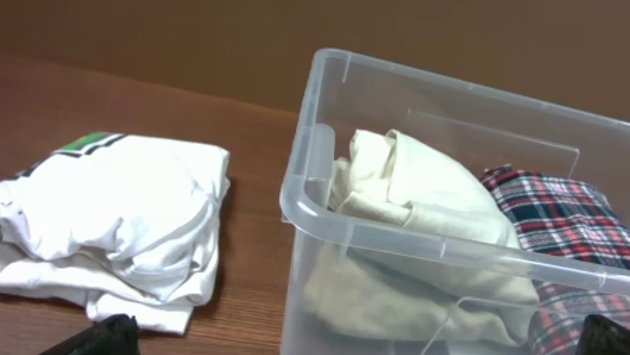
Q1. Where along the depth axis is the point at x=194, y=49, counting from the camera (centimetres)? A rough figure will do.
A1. Relative to the camera, the point at x=194, y=49 sits at a depth of 59 cm.

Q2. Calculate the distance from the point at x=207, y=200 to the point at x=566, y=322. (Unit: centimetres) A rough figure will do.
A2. The direct distance between the point at x=207, y=200 and the point at x=566, y=322 works out to 25 cm.

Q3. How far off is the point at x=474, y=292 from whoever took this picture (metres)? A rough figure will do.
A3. The point at x=474, y=292 appears at a camera distance of 0.22 m.

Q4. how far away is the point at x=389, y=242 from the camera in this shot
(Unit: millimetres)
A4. The range from the camera to the point at x=389, y=242 is 196 mm.

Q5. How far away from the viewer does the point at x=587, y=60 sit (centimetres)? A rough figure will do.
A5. Measured from the camera, the point at x=587, y=60 is 56 cm away.

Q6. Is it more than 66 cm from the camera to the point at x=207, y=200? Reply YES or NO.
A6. NO

